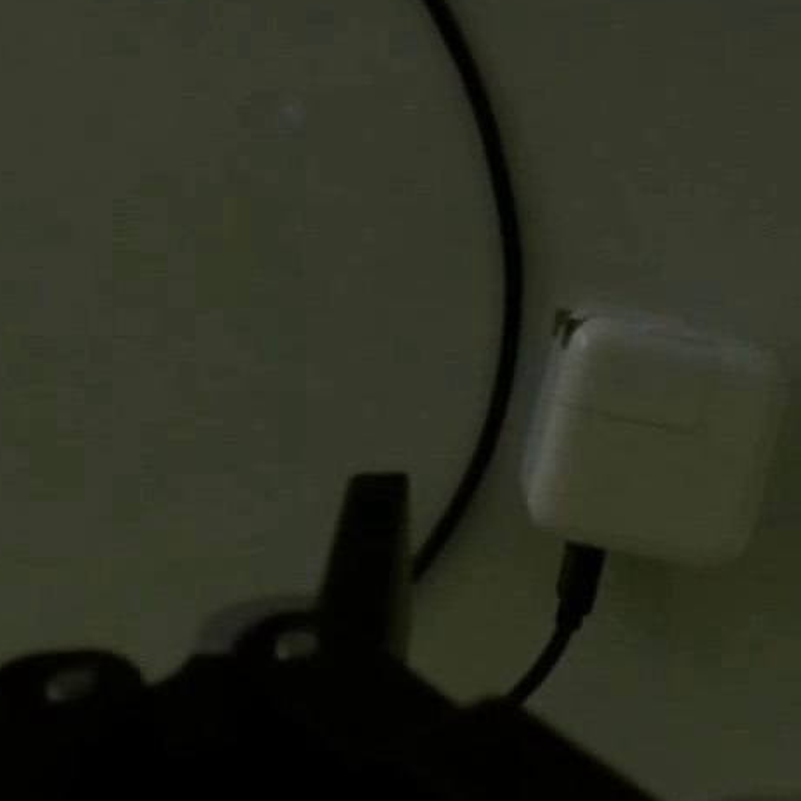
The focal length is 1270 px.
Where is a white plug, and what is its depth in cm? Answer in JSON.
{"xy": [661, 400], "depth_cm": 24.6}
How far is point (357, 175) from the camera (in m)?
0.264
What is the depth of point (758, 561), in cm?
29.0
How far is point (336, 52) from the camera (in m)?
0.259
